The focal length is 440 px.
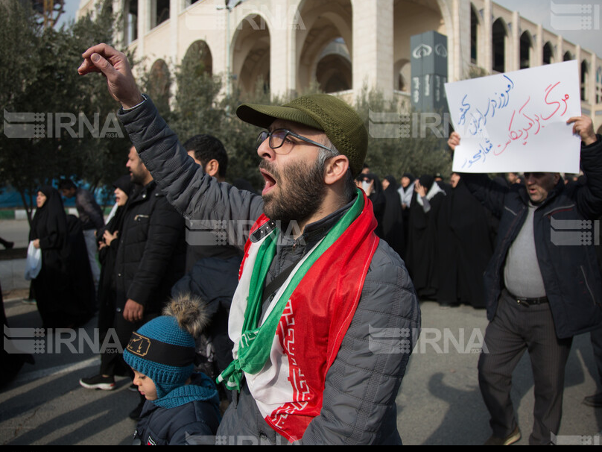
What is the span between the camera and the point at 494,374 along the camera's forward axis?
10.4 feet

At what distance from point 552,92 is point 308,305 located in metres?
2.50

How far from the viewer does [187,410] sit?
2043 millimetres

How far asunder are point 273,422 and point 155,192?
2591mm

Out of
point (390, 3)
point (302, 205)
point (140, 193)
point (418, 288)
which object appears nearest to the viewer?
point (302, 205)

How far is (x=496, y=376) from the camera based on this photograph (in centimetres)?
318

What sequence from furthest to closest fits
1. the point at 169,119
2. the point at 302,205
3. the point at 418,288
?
the point at 169,119 → the point at 418,288 → the point at 302,205

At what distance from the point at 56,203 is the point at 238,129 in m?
10.3

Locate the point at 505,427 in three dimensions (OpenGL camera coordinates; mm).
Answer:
(1461, -1438, -3184)

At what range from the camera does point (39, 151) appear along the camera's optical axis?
9679 mm

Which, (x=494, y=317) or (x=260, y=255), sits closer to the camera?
(x=260, y=255)

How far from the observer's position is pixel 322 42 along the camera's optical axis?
29025 millimetres

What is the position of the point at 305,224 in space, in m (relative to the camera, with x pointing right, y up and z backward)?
(0.01, 0.01, -1.53)

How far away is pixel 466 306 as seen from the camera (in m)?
7.47

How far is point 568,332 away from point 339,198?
2216 mm

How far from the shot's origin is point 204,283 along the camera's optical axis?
272 centimetres

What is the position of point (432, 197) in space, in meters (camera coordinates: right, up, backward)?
(2.35, 0.51, -7.89)

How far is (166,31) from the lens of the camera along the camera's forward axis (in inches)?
1227

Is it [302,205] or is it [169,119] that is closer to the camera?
[302,205]

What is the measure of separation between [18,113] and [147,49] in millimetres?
27711

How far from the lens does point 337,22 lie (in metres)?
26.2

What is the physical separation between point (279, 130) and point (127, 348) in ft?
4.57
